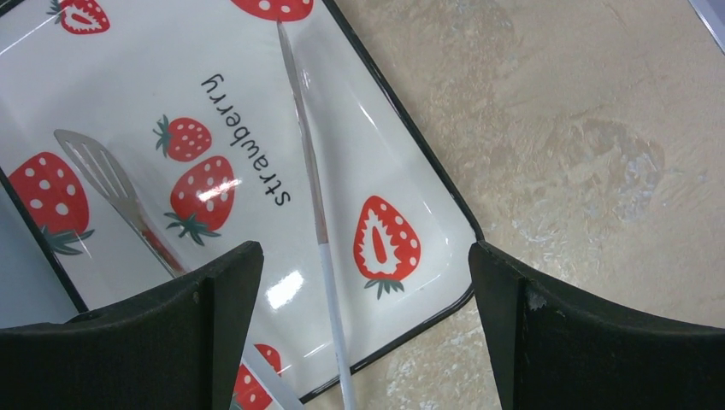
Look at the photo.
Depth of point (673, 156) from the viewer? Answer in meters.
0.247
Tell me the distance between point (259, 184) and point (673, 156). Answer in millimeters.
285
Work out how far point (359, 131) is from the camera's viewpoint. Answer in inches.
10.2
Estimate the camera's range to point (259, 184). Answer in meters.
0.262
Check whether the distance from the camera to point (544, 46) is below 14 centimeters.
no
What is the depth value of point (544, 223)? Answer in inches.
9.9
